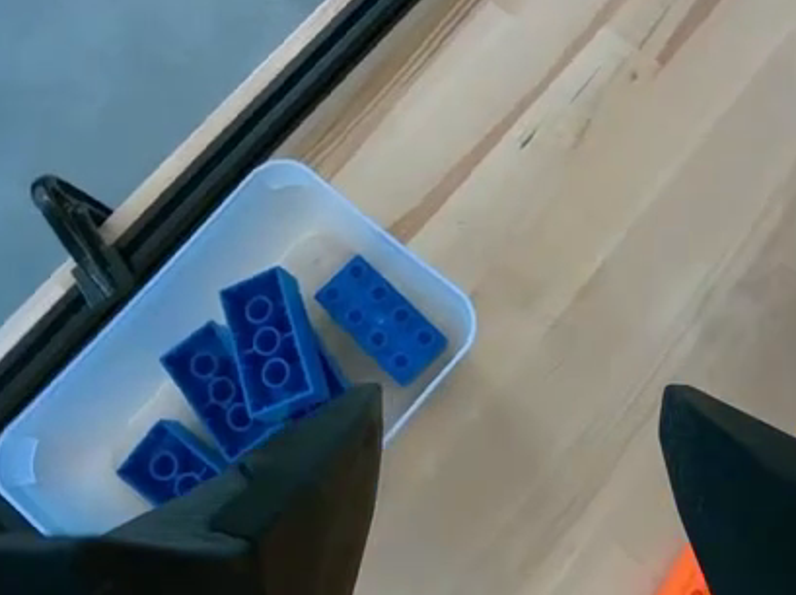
**If the picture were rotated 90 degrees to the left, would the small blue studded plastic brick located at (x=265, y=312) sit below or above the black clamp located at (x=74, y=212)?**
Above

**If a vertical line through the gripper splits the frame and I delete the piece lacking the black clamp, is it the right or left piece that gets deleted?**
Right

